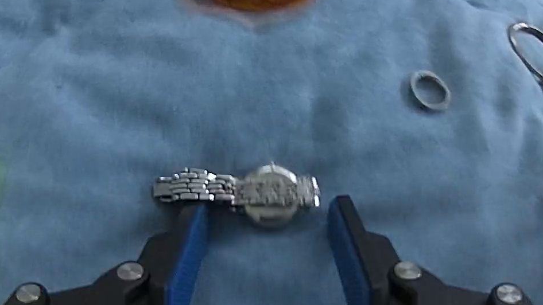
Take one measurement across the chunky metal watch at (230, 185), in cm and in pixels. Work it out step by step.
Actual span ≈ 5.1 cm
Edges: (175, 173), (318, 206)
Span in pixels = sqrt((318 - 175)^2 + (206 - 173)^2) = 147 px
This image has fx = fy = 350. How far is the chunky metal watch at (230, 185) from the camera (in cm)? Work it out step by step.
Depth = focal length * actual span / span in pixels = 350 * 5.1 / 147 = 12.1 cm
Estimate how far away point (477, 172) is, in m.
0.136
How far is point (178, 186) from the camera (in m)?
0.113
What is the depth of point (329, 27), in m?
0.163
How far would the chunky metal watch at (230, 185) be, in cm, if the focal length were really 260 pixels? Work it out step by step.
Depth = focal length * actual span / span in pixels = 260 * 5.1 / 147 = 9.0 cm
